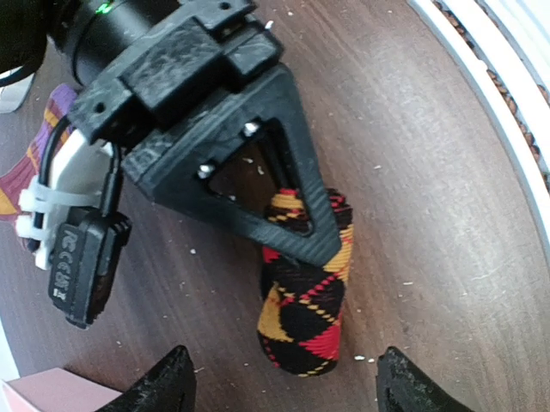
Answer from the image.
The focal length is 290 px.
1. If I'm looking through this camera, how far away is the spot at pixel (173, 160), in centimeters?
roughly 8.6 cm
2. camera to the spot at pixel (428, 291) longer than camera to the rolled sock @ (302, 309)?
yes
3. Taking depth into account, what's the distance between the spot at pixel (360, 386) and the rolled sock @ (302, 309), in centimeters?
roughly 8.0 cm
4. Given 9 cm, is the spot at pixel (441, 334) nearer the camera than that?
no
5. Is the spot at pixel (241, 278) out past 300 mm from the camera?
no
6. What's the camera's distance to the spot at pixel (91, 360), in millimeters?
roughly 224 mm
